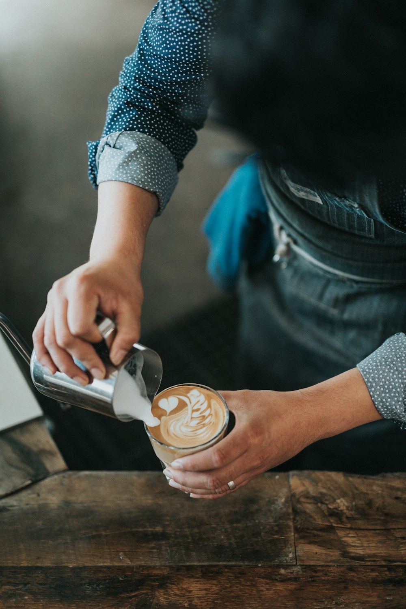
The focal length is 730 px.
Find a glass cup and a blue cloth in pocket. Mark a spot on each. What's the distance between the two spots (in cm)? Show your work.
Glass cup: at (178, 452), depth ≈ 71.0 cm
Blue cloth in pocket: at (237, 226), depth ≈ 109.2 cm
Gap across the image ≈ 27.0 cm
Depth gap = 109.2 - 71.0 = 38.2 cm
Distance = sqrt(gap across the image^2 + depth gap^2) = sqrt(27.0^2 + 38.2^2) = 46.8 cm
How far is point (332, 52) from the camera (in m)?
0.578
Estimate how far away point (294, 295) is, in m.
1.023
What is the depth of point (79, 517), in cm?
77.9
